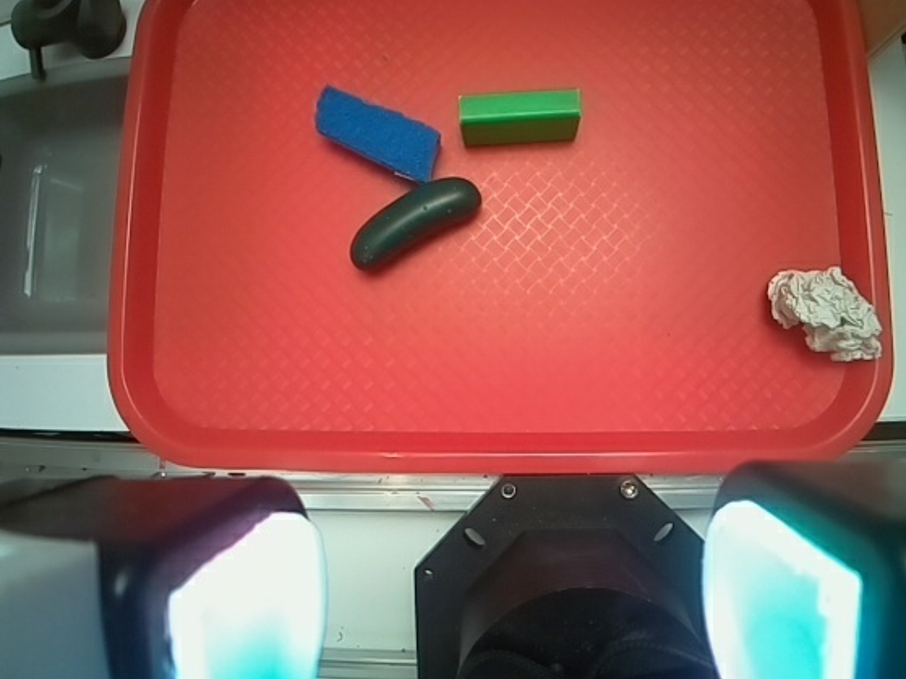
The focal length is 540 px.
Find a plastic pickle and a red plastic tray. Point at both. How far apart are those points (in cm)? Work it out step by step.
Plastic pickle: pixel (414, 224), depth ≈ 26.4 cm
Red plastic tray: pixel (485, 394), depth ≈ 27.9 cm
Difference across the image ≈ 9.3 cm
Depth difference = 27.9 − 26.4 = 1.5 cm
Distance = √(difference across the image² + depth difference²) = √(9.3² + 1.5²) = 9.4 cm
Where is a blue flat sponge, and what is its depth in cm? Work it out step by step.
Position in the image: (375, 130)
Edge pixels: (317, 110), (437, 160)
Apparent span = √((437 − 317)² + (160 − 110)²) = 130 px
True span ≈ 6.7 cm
Distance = focal length × true span / apparent span = 540 × 6.7 / 130 = 27.8 cm
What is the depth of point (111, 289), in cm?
27.0
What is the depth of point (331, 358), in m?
0.281
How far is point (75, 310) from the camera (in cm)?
28.8
